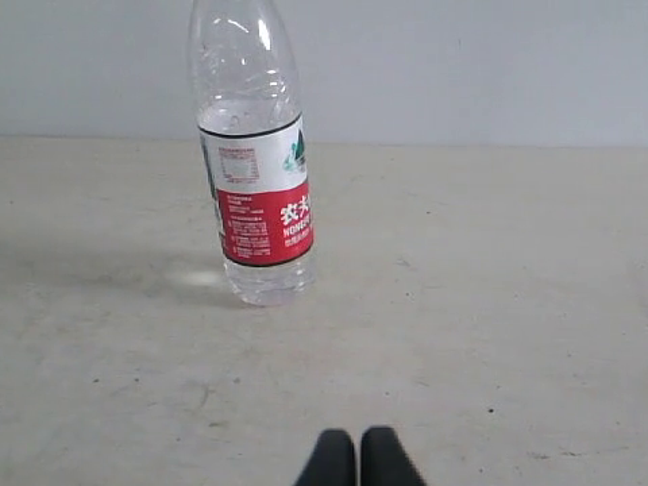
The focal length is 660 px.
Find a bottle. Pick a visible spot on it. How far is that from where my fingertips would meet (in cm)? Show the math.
Where the fingertips would meet: pixel (368, 483), depth ≈ 12.0 cm
Bottle: pixel (243, 64), depth ≈ 35.8 cm
Forward = object depth - fingertip depth = 35.8 - 12.0 = 23.8 cm
Right of the fingertips ≈ -6.4 cm
Down from the fingertips ≈ -15.8 cm
Total distance = sqrt(forward^2 + right^2 + down^2) = sqrt(23.8^2 + (-6.4)^2 + (-15.8)^2) = 29.3 cm
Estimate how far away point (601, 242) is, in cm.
50.0
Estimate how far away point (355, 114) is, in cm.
65.2
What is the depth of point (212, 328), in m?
0.44
